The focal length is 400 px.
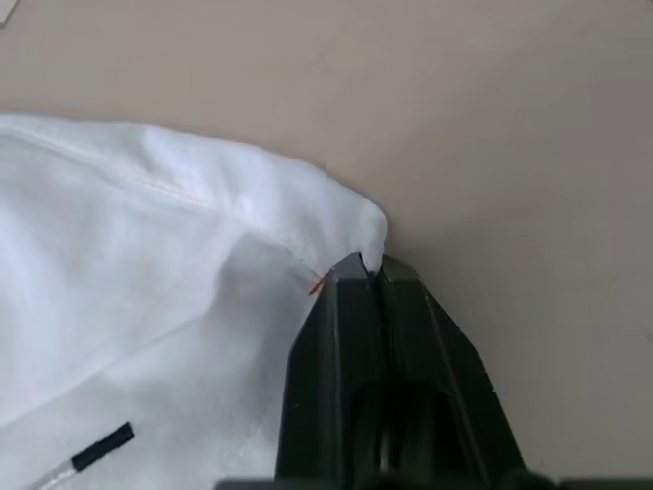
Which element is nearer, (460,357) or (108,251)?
(460,357)

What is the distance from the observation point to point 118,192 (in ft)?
0.34

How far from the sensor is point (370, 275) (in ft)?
0.27

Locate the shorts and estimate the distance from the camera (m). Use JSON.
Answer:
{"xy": [153, 265], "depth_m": 0.099}

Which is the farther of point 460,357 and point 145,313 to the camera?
point 145,313

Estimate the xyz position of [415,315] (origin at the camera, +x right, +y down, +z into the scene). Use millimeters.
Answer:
(16, 12, 69)

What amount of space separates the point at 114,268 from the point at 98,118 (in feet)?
0.14

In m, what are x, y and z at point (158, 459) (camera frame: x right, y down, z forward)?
(-0.035, 0.045, 0.083)

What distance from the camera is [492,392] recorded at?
6.2 centimetres

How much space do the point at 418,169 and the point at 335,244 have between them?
2.9 centimetres

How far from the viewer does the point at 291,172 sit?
104 millimetres

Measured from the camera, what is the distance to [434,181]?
0.10 meters

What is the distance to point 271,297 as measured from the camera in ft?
0.32

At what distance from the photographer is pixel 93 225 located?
0.10m

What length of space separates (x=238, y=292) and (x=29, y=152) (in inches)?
2.69

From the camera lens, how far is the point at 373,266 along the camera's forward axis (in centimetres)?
8.8

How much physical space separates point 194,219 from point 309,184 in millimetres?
31
